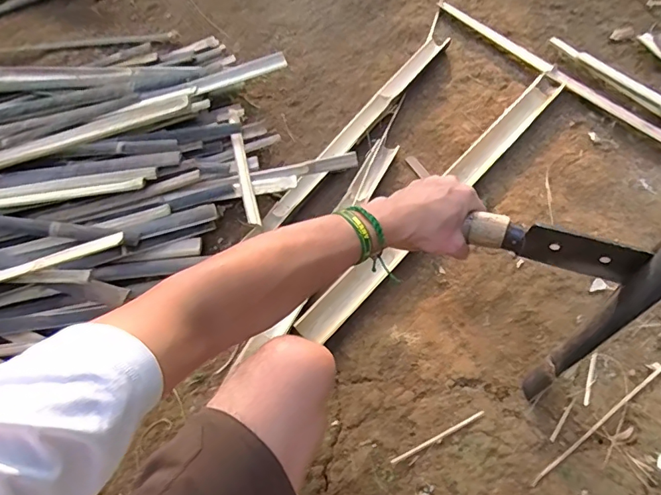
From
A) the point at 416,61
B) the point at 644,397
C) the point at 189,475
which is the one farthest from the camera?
the point at 416,61

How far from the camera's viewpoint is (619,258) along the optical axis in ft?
1.653

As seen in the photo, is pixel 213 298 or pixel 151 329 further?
pixel 213 298

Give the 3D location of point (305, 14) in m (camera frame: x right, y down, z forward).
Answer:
(-0.071, -0.681, 1.453)

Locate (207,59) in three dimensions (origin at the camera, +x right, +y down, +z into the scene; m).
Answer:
(-0.325, -0.491, 1.296)

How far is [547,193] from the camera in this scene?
1050mm

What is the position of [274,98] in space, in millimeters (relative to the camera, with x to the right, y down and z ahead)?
(-145, -386, 1276)

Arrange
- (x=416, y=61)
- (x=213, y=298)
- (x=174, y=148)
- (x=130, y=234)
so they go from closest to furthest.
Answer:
(x=213, y=298), (x=130, y=234), (x=174, y=148), (x=416, y=61)

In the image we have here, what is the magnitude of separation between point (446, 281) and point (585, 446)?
1.220 ft

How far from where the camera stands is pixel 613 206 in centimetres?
104.0

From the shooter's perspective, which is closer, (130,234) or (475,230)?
(475,230)

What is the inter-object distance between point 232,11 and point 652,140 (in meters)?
1.196

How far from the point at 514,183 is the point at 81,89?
41.50 inches

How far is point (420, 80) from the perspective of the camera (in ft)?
4.191

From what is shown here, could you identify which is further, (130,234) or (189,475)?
(130,234)

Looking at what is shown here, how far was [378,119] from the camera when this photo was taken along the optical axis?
1166 mm

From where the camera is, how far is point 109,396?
276 mm

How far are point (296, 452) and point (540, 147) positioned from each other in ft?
3.031

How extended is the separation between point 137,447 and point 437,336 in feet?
1.889

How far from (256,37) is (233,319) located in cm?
121.1

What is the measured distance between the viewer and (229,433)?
1.729 feet

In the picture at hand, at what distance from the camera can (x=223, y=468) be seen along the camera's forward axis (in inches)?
19.90

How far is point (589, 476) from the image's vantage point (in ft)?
2.442
